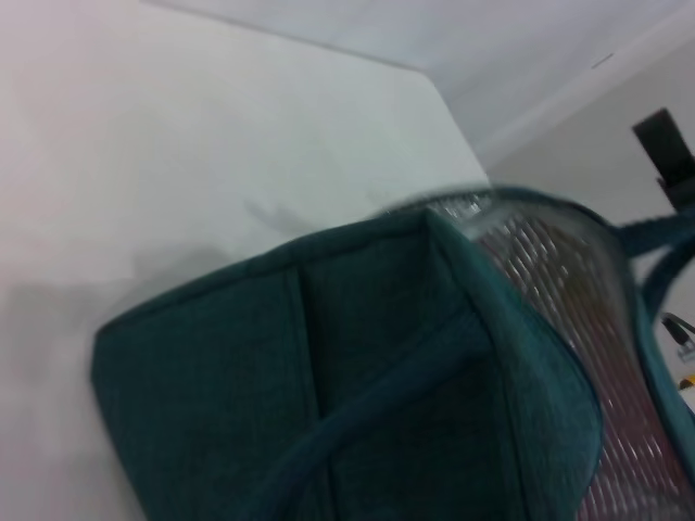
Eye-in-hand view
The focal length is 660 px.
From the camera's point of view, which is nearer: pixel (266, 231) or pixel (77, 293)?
pixel (77, 293)
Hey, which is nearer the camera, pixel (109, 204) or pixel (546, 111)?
pixel (109, 204)
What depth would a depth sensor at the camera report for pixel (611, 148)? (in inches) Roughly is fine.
53
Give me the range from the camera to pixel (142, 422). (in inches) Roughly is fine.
11
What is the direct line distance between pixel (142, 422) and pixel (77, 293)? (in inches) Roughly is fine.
3
